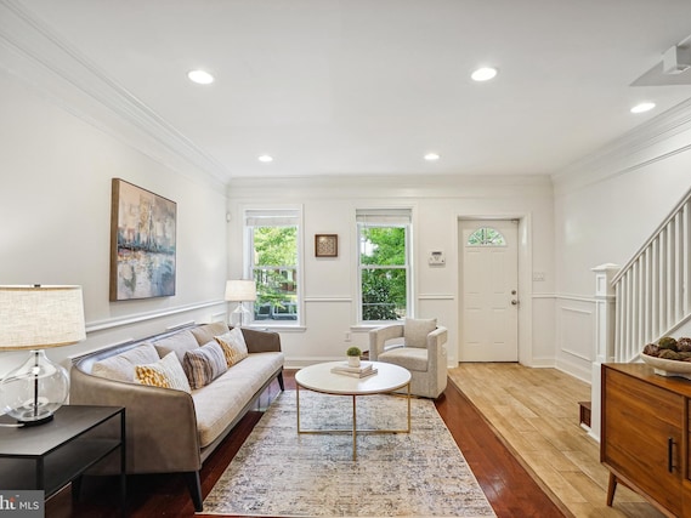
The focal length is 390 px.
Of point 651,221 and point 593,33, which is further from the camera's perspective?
point 651,221

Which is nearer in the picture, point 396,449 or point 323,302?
point 396,449

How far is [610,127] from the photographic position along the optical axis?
3.43 meters

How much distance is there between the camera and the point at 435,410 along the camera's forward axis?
3.52m

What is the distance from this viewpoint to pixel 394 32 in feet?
6.67

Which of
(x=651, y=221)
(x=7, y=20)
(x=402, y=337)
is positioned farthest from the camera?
(x=402, y=337)

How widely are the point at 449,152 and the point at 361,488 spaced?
3.26 meters

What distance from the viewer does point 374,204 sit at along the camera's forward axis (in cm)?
518

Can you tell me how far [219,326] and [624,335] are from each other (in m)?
3.54

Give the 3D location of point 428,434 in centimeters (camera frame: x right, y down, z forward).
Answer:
(64, 137, 299)

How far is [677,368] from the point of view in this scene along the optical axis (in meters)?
1.82

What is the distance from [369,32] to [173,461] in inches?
98.5

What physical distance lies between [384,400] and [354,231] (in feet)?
7.45

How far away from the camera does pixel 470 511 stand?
203 cm

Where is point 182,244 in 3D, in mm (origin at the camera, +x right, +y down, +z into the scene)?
(-1624, -146, 3861)

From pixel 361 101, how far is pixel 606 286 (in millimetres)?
2308

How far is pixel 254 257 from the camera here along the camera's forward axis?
5.39 meters

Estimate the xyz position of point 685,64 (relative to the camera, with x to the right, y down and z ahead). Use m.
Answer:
(1.92, -1.10, 2.16)

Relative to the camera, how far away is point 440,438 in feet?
9.58

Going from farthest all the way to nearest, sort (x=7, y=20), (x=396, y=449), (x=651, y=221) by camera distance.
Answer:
1. (x=651, y=221)
2. (x=396, y=449)
3. (x=7, y=20)

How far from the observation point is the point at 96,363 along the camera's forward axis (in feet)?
7.32

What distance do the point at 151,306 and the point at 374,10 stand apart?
2.79m

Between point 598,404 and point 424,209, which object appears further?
point 424,209
